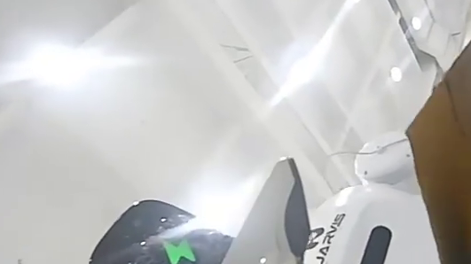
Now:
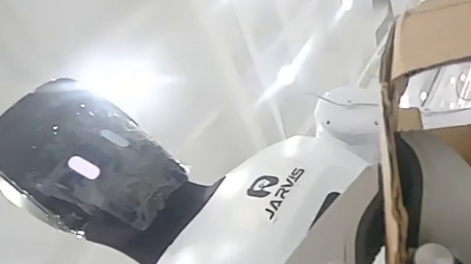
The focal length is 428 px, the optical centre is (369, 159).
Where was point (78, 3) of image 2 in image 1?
[169, 151]
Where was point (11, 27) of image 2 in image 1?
[122, 188]
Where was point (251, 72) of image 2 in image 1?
[330, 166]
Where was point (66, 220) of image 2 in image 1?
out of view
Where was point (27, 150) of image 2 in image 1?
out of view
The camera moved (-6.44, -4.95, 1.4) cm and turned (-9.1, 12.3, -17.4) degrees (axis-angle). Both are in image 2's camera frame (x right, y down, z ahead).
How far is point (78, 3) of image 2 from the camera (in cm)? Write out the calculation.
Same point in image 1: (169, 151)
Lens distortion: too large to triangulate
Depth by eye ~ 314.0 cm
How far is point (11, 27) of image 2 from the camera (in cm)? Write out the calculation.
Same point in image 1: (122, 188)
Lens distortion: too large to triangulate
Depth by eye ~ 285.4 cm
